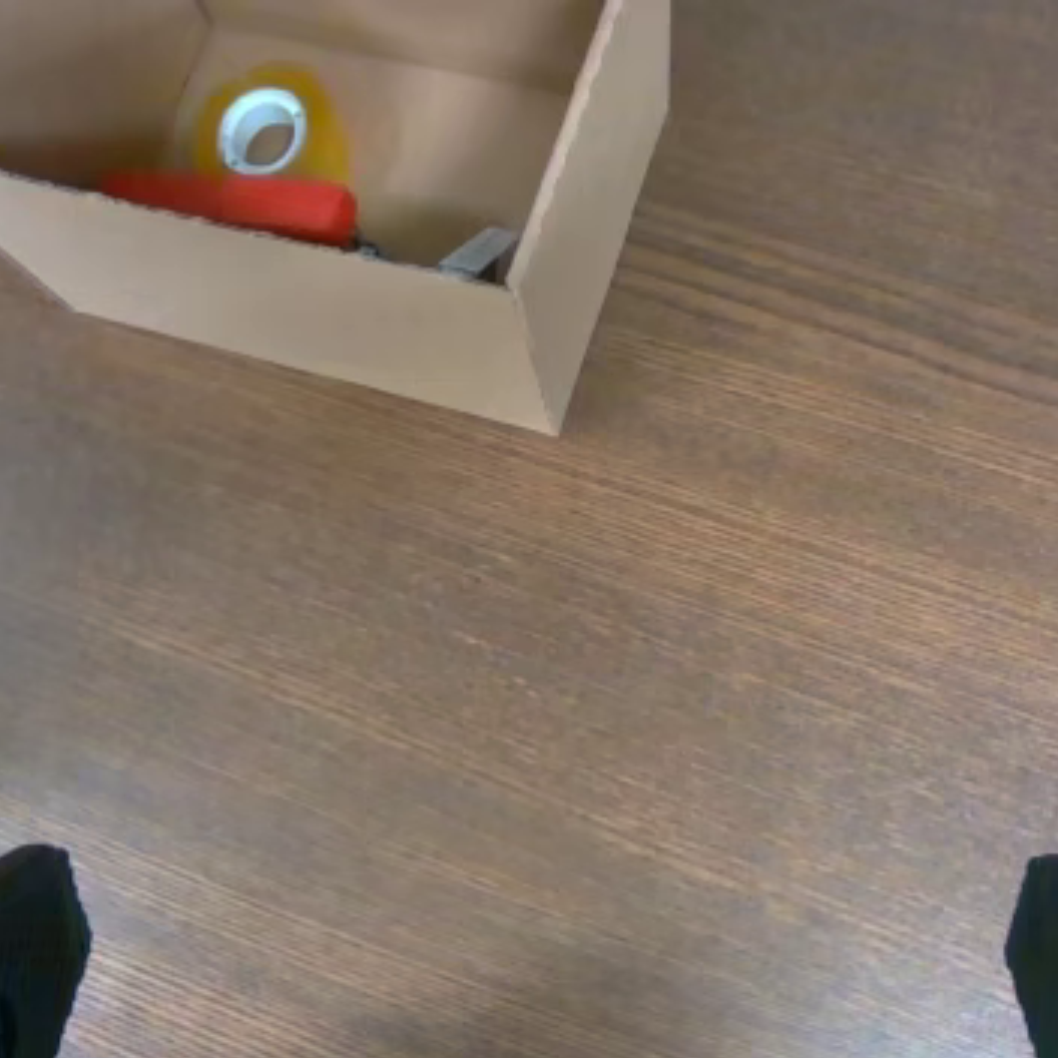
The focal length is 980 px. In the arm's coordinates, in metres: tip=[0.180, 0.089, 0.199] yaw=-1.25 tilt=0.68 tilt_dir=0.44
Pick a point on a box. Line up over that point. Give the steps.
Box: at (494, 91)
Going straight down, the gripper lands at: (621, 822)
Gap right in the image ≈ -0.045 m
Gap up in the image ≈ 0.263 m
Image right, in the arm's axes = (cos(yaw), sin(yaw)) = (cos(-1.25), sin(-1.25)) = (0.315, -0.949)
Image up, in the arm's axes = (-sin(yaw), cos(yaw)) = (0.949, 0.315)
Move = gap right * image right + gap up * image up = -0.045 * (0.315, -0.949) + 0.263 * (0.949, 0.315) = (0.235, 0.126) m
Goal = tip + move = (0.180, 0.089) + (0.235, 0.126) = (0.415, 0.215) m
Distance to move = sqrt(0.235^2 + 0.126^2) = 0.267 m
Already lined up (within 0.02 m)? 0.267 >= 0.02, so no
